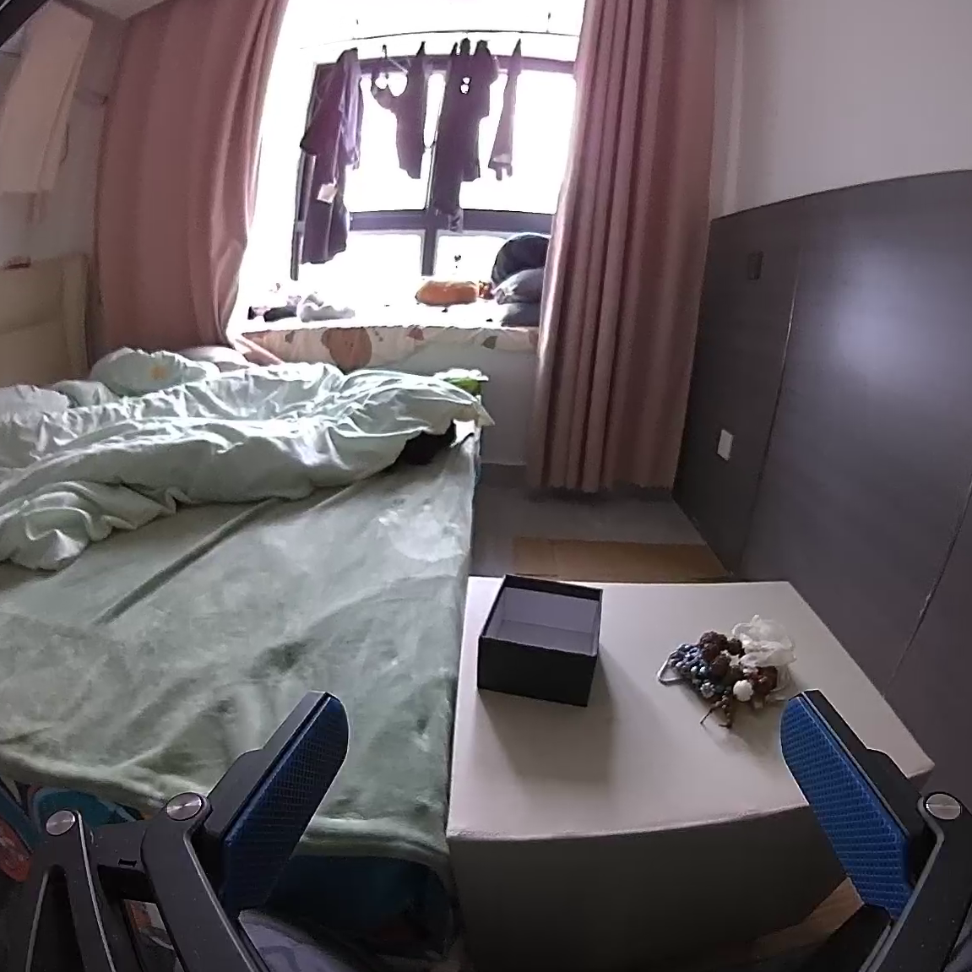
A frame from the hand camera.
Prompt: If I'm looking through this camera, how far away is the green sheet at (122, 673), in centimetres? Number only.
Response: 36.6

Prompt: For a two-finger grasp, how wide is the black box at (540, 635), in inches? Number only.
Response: 4.0

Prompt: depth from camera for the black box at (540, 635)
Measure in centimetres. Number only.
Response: 44.9

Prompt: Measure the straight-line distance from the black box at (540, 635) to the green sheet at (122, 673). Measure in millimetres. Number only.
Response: 424

